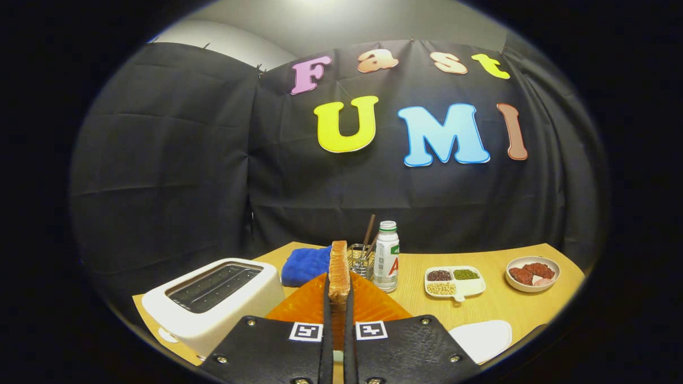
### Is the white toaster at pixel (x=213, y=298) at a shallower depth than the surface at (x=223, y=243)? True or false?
True.

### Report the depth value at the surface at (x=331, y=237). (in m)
It's roughly 0.808 m from the lens.

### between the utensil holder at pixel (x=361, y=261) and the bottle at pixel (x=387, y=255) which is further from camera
The utensil holder is the farther one.

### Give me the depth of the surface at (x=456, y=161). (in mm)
The camera is 591 mm from the surface at (x=456, y=161).

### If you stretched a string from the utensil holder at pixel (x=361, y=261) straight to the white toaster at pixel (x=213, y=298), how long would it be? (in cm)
37.1 cm

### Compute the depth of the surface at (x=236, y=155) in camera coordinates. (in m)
Somewhere near 0.938 m.

